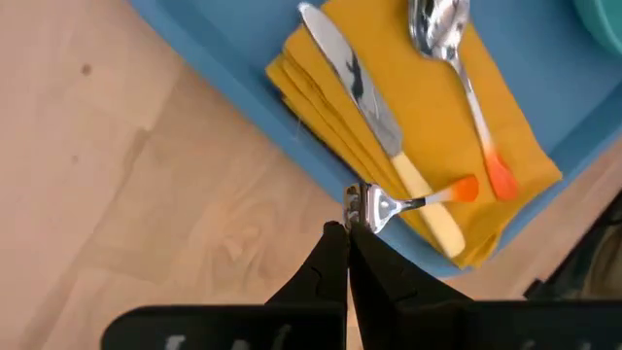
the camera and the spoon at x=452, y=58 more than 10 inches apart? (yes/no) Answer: No
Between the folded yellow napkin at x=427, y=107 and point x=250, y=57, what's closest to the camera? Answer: Point x=250, y=57
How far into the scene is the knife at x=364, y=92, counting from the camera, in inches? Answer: ~7.5 inches
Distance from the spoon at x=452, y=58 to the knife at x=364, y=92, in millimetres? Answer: ~62 millimetres
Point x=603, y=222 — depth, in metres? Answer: ~0.361 metres
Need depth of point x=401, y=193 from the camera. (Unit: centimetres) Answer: ~22.8 centimetres
